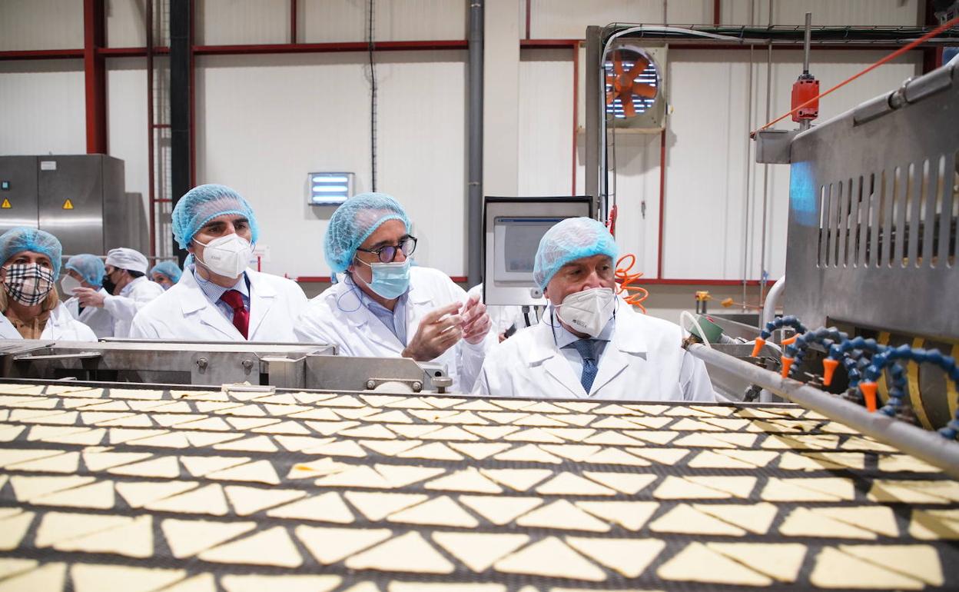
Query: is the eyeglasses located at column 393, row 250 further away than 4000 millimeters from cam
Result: no
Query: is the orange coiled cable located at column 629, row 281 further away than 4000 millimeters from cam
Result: no
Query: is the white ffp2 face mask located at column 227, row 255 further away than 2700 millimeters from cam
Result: no
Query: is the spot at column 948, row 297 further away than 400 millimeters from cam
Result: yes
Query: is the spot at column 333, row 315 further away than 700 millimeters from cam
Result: yes
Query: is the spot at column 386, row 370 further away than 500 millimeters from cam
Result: yes
